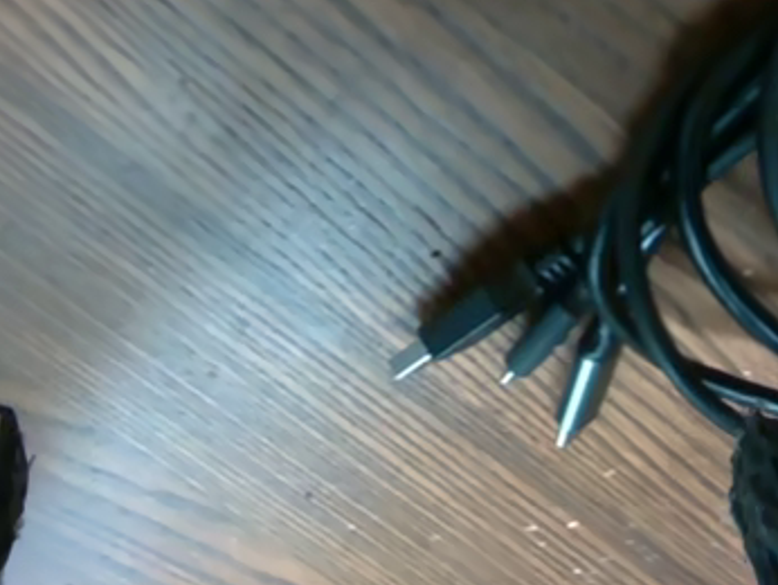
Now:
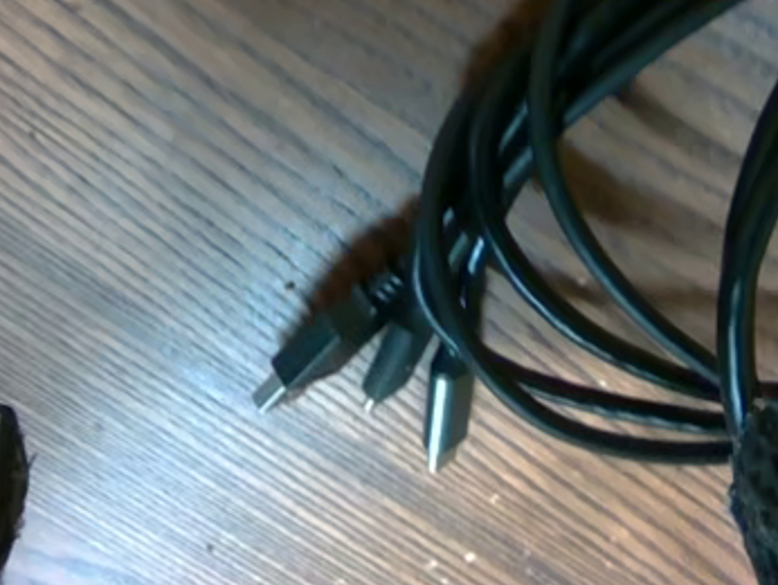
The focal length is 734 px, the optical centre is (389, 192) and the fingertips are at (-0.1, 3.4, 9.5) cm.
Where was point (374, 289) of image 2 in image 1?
[541, 268]
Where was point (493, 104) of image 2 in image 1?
[715, 92]
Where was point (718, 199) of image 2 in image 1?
out of view
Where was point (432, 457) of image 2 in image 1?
[562, 434]
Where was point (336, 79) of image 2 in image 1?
[524, 49]
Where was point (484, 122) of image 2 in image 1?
[701, 110]
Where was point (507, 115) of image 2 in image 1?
[726, 103]
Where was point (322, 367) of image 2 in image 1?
[469, 341]
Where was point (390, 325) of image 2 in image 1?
[553, 306]
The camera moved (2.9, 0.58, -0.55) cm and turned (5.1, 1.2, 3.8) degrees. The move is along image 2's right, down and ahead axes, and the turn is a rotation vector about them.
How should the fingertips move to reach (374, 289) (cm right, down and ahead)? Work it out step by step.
Same point in image 1: (541, 268)
Lens distortion: small
Without the rotation = (541, 268) rotated by (-5.1, -1.2, -3.8) degrees = (534, 324)
Disparity in x = 534 - 374 = 160 px
Pixels from centre = 534 - 389 = 145 px
Depth = (focal length * move right - pixels from centre * move ahead) / disparity = (734 * 2.9 - 145 * (-0.55)) / 160 = (2128.6 - (-79.75)) / 160 = 2208.35 / 160 = 13.8 cm
Right of the camera = (x - centre x) * depth / focal length = (374 - 389) * 13.8 / 734 = -0.3 cm
Down from the camera = (y - centre y) * depth / focal length = (289 - 192) * 13.8 / 734 = 1.8 cm
From the fingertips = (right, down, depth) - fingertips = (-0.3, 1.8, 13.8) - (-0.1, 3.4, 9.5) = (-0.2, -1.6, 4.3) cm
Between the fingers? no
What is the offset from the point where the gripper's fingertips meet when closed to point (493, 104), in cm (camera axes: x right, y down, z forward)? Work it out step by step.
Same point in image 1: (715, 92)
Lens distortion: small
Without the rotation = (715, 92) rotated by (-5.1, -1.2, -3.8) degrees = (689, 138)
Disparity in x = 689 - 493 = 196 px
Pixels from centre = 689 - 389 = 300 px
Depth = (focal length * move right - pixels from centre * move ahead) / disparity = (734 * 2.9 - 300 * (-0.55)) / 196 = (2128.6 - (-165)) / 196 = 2293.6 / 196 = 11.7 cm
Right of the camera = (x - centre x) * depth / focal length = (493 - 389) * 11.7 / 734 = 1.7 cm
Down from the camera = (y - centre y) * depth / focal length = (104 - 192) * 11.7 / 734 = -1.4 cm
From the fingertips = (right, down, depth) - fingertips = (1.7, -1.4, 11.7) - (-0.1, 3.4, 9.5) = (1.8, -4.8, 2.2) cm
Between the fingers? no
